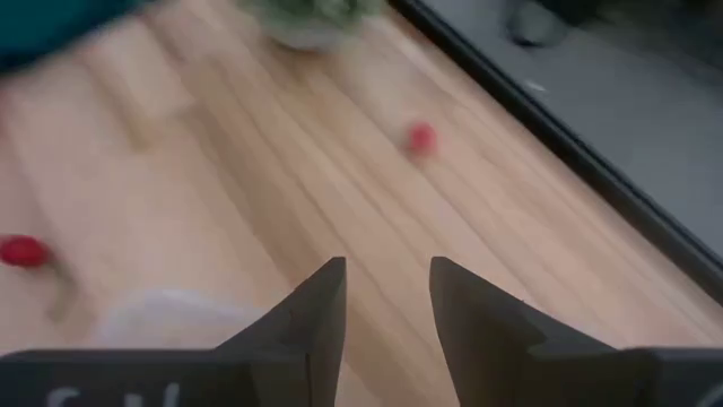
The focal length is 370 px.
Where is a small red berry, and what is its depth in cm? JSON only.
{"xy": [24, 252], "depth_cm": 22.5}
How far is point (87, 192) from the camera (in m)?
0.269
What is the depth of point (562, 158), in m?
0.357
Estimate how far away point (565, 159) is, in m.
0.355
